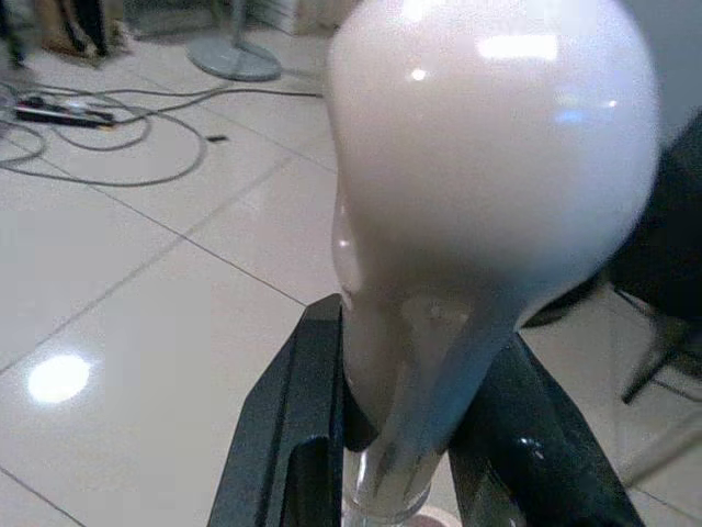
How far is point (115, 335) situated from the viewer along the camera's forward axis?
2.696 feet

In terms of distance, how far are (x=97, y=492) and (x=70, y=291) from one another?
1.267 ft

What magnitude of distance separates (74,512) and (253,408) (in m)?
0.761

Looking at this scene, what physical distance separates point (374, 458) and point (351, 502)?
0.026 m

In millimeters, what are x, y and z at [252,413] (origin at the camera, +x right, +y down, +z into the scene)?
(-14, 22, 64)

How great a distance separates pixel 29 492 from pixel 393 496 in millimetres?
776

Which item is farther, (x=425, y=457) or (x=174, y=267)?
(x=174, y=267)

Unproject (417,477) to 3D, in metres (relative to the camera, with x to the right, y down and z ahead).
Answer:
(0.012, 0.039, 0.080)

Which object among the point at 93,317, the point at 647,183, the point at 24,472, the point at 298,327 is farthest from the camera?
the point at 93,317

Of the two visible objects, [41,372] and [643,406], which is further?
[643,406]

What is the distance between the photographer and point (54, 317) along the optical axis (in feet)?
2.672

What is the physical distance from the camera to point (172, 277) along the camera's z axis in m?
0.934

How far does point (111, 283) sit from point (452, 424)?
961 millimetres

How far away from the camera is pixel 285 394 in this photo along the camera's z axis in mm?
64

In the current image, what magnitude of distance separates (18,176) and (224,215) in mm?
464

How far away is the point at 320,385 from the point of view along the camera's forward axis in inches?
2.52

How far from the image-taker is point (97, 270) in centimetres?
90.0

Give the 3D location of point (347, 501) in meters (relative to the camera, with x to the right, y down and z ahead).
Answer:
(-0.001, 0.052, 0.097)

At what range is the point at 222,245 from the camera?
1027 millimetres

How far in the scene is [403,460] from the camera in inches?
2.90

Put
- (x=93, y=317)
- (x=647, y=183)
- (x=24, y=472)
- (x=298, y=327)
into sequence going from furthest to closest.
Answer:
(x=93, y=317) → (x=24, y=472) → (x=298, y=327) → (x=647, y=183)

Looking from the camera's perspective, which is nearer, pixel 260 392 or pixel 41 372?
pixel 260 392

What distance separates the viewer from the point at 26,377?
2.414 feet
